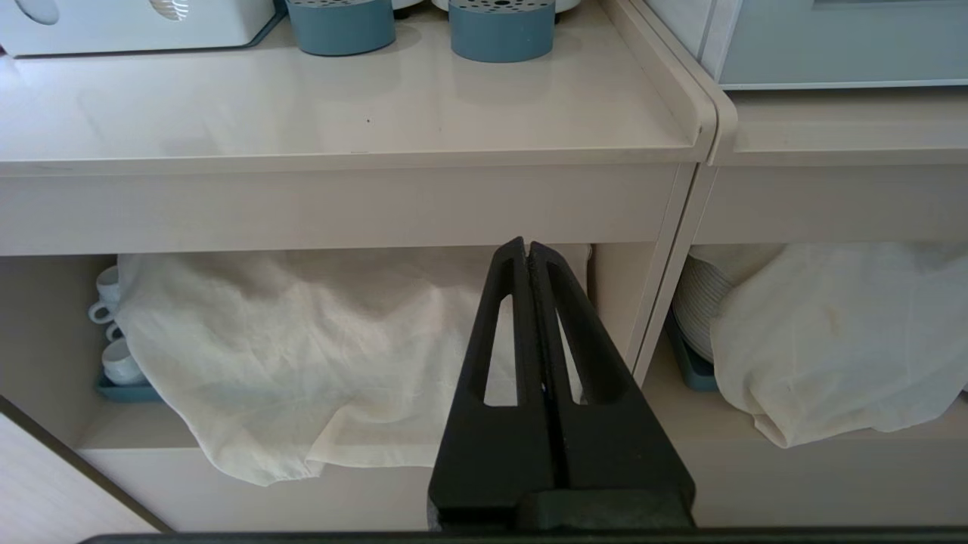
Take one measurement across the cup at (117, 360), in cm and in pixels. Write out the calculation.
Physical size: about 7.4 cm
Endpoints: (109, 344), (130, 385)
Size in pixels = sqrt((130 - 109)^2 + (385 - 344)^2) = 46 px
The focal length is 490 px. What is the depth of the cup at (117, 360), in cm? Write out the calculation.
Distance from the camera = focal length * physical size / size in pixels = 490 * 7.4 / 46 = 78.8 cm
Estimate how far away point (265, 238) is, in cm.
46.1
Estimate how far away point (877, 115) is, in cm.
43.7
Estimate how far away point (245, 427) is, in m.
0.752
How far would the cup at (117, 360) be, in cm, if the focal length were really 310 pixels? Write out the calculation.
Distance from the camera = focal length * physical size / size in pixels = 310 * 7.4 / 46 = 49.9 cm
